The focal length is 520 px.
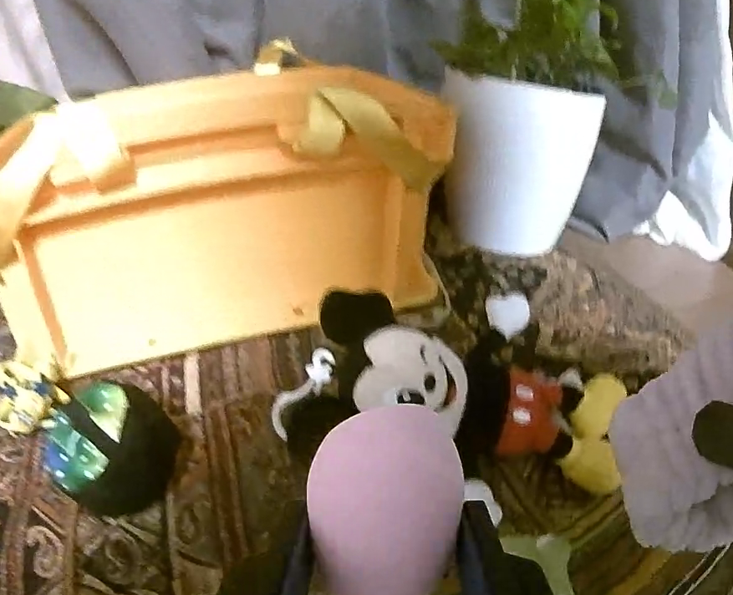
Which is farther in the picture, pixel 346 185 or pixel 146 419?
pixel 346 185

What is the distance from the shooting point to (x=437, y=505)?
0.328 ft

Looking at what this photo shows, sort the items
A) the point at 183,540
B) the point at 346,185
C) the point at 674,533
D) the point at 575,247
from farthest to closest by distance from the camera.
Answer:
the point at 575,247 > the point at 346,185 > the point at 183,540 > the point at 674,533

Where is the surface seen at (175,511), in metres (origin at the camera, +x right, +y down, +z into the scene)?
(-0.092, 0.098, 0.215)

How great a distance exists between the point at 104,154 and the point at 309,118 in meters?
0.10

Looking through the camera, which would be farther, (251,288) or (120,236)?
(251,288)

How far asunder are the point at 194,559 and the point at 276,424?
0.280 feet

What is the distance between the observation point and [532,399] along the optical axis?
0.24 m

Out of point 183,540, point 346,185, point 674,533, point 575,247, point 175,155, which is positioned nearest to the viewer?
point 674,533

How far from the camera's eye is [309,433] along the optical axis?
0.23 m

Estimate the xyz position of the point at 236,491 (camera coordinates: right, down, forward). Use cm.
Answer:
(-6.3, 9.1, 22.8)

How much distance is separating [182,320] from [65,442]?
0.13 metres

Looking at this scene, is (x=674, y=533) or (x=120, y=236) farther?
(x=120, y=236)

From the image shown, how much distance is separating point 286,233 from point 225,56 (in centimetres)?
25.2

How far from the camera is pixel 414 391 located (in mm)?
225

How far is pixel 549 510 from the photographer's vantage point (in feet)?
0.73

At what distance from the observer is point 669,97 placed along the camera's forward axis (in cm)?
40.1

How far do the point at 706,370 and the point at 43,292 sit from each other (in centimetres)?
31.9

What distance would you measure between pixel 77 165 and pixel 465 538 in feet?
0.77

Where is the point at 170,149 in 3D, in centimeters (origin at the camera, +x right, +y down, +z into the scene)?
(-9.8, -7.8, 24.1)

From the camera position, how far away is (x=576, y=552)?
0.662 feet

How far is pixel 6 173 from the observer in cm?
20.3

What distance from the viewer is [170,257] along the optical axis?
27.9cm
